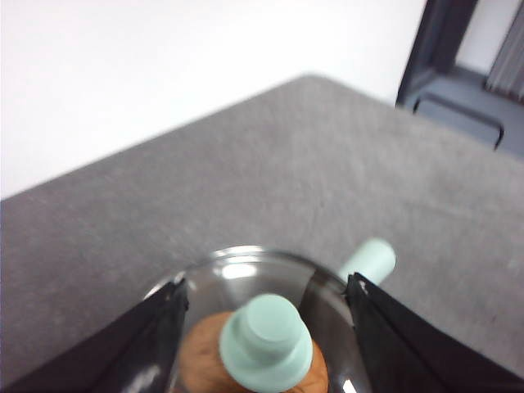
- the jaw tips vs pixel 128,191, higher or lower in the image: lower
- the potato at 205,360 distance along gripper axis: 67 mm
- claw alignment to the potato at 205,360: left: 38 mm, down: 96 mm
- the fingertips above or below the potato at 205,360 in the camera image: above
